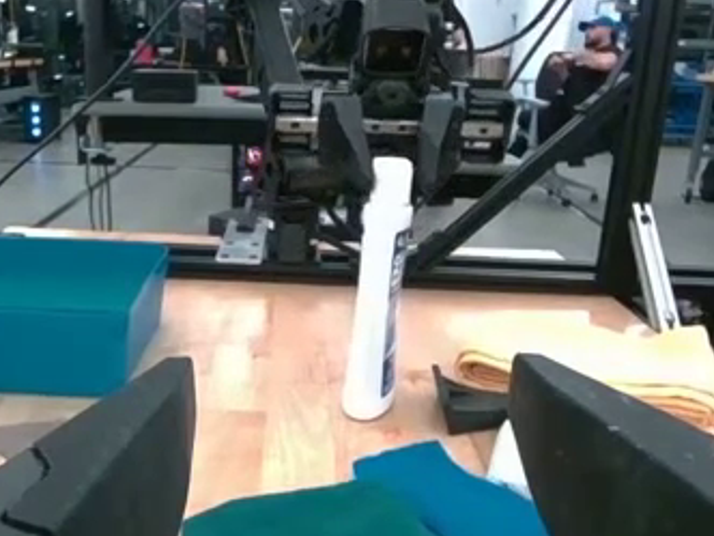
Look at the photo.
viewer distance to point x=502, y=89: 527 mm
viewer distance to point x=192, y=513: 381 mm
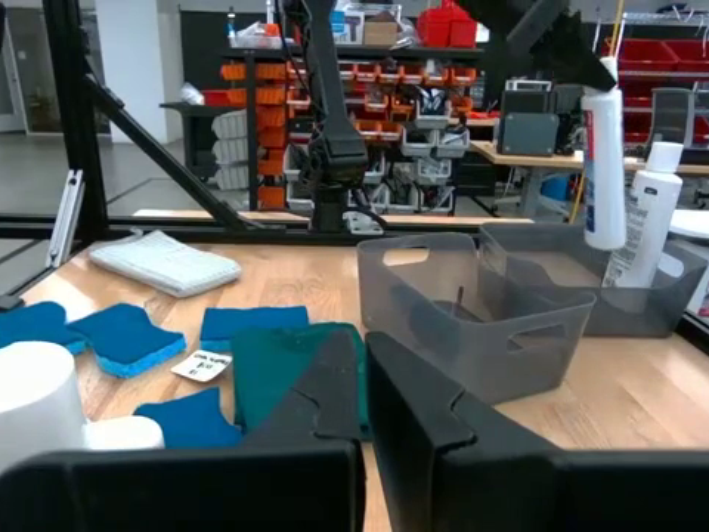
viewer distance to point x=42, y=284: 543 mm
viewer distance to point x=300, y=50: 741 mm
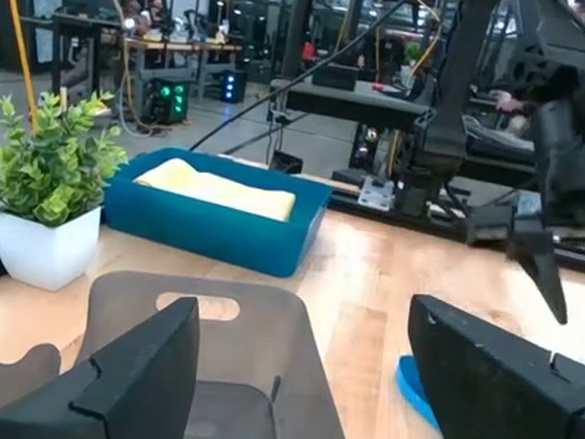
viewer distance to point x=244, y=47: 4569 mm
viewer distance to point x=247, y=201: 604 mm
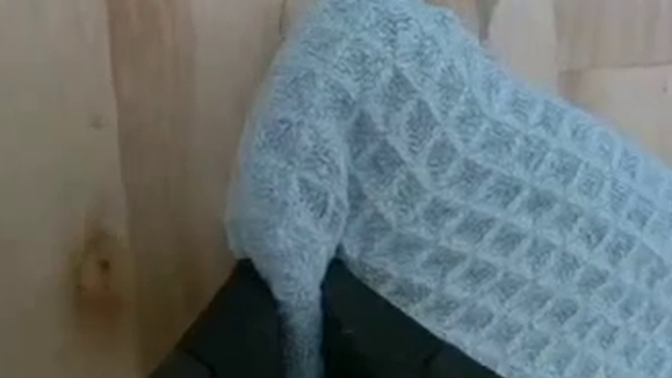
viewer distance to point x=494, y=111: 123 mm
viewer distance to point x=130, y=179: 100 mm
